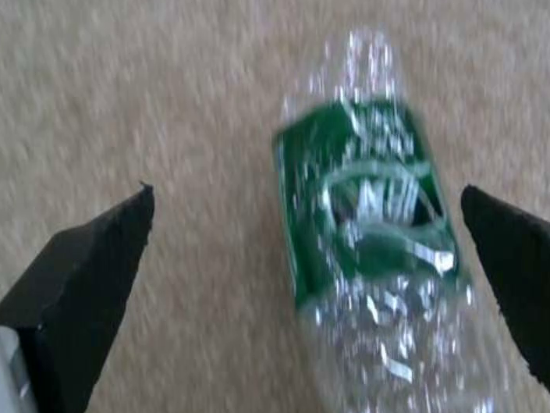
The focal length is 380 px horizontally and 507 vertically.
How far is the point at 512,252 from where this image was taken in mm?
100

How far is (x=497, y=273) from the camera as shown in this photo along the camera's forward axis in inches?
4.17

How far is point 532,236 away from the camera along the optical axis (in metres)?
0.093

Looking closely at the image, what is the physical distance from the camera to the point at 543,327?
0.293 ft
